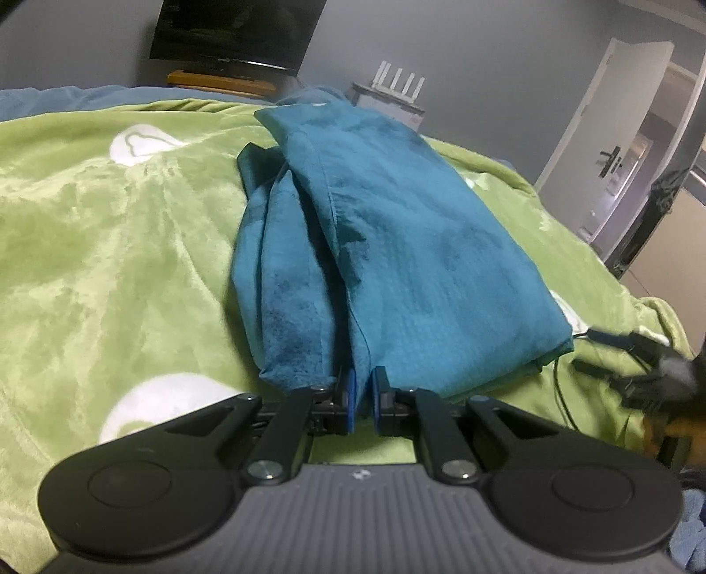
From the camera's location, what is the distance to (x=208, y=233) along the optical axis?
0.27 meters

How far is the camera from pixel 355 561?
0.04 m

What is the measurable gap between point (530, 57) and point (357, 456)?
8.239 ft

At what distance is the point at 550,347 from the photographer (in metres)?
0.23

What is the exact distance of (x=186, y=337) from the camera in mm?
196

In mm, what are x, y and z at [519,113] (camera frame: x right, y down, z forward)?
(1148, -1292, 1888)

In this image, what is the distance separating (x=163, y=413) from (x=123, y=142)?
357mm

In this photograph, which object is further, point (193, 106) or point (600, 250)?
point (600, 250)

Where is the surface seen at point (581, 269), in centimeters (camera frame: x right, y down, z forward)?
(45.4, -5.0, 55.9)

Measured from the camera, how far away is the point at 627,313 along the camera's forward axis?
0.51 metres

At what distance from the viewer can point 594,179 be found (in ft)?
5.84

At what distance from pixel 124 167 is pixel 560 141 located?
2.91 meters

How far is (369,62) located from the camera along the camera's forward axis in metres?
1.46

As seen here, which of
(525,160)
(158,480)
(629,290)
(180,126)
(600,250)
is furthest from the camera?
(525,160)

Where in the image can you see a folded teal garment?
(397, 248)

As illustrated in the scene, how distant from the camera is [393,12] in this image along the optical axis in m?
1.28

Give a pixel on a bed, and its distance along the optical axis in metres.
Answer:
(109, 248), 0.207 metres

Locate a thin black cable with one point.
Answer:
[557, 389]

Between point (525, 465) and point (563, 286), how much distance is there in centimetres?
54.4

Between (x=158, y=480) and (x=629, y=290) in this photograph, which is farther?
(x=629, y=290)
